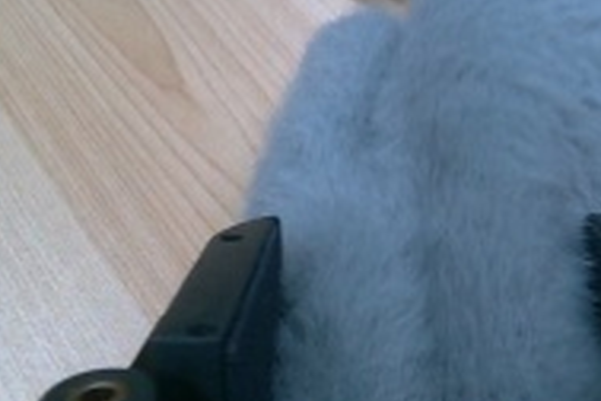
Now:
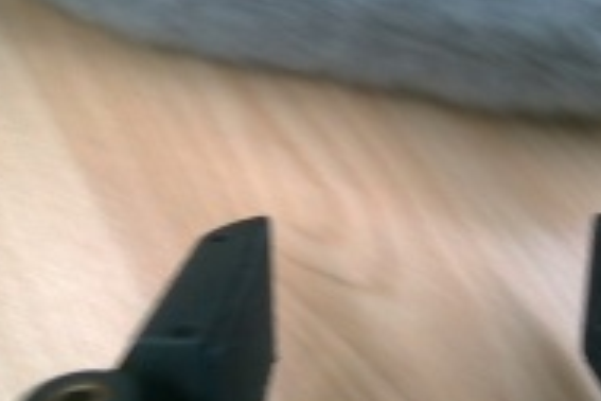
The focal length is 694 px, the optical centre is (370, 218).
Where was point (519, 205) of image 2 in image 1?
out of view
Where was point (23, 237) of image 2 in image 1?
out of view
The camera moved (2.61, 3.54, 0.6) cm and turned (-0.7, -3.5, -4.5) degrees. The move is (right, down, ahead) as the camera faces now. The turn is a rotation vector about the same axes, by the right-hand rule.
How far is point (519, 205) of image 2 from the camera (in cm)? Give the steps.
Match in image 1: out of view, so can't triangulate
Depth by eye ≈ 12.9 cm
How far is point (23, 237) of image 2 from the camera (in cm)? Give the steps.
Match in image 1: out of view, so can't triangulate
Depth by eye ≈ 13.5 cm
